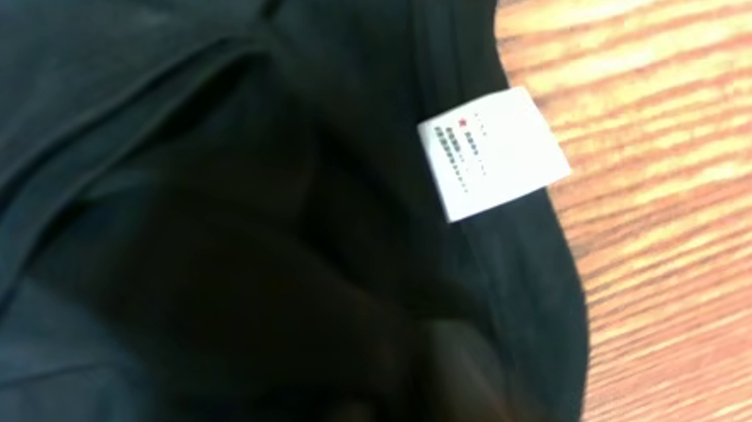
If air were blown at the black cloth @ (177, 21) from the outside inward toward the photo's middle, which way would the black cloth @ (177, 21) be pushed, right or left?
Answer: Right
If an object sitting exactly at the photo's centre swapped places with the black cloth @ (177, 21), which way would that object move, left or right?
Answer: Left
